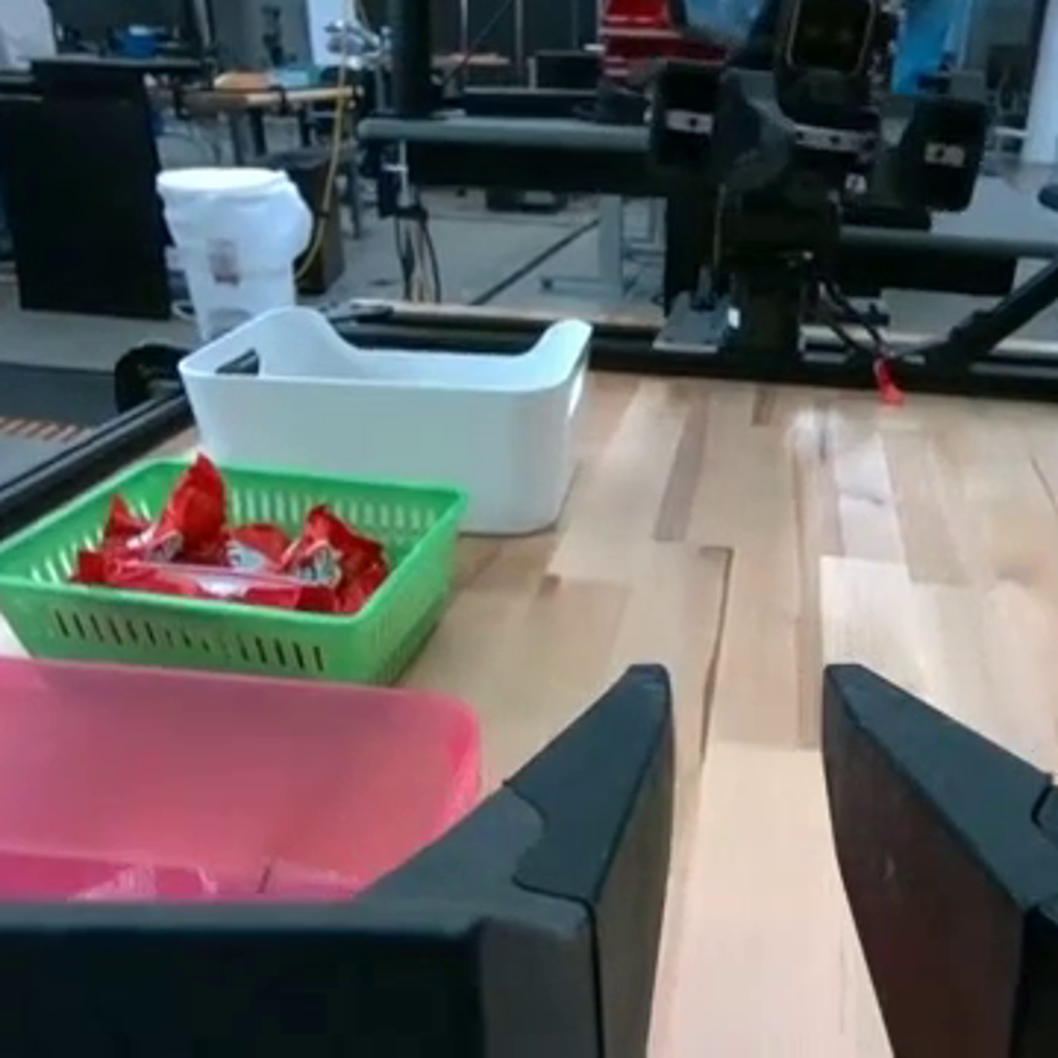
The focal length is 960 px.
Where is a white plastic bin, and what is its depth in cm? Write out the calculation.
Pixel: (456, 421)
Opposite edges: (196, 413), (572, 429)
Size in the image = √((572 - 196)² + (429 - 413)²) = 376 px
Real size ≈ 18.3 cm
Distance from the camera = focal length · real size / size in the image = 960 · 18.3 / 376 = 46.7 cm
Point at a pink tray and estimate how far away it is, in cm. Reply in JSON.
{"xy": [233, 777], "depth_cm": 26.7}
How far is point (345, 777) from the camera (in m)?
0.26
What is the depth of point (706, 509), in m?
0.53
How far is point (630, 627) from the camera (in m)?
0.42
